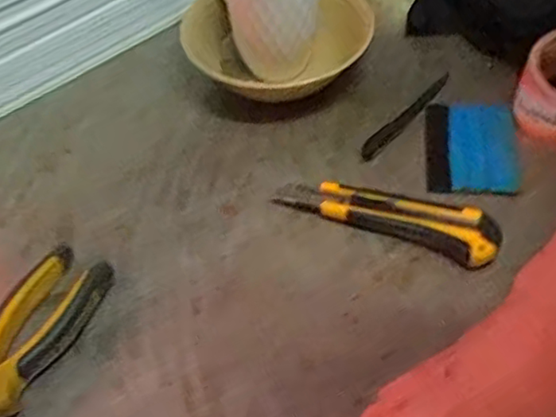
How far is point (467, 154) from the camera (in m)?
0.515
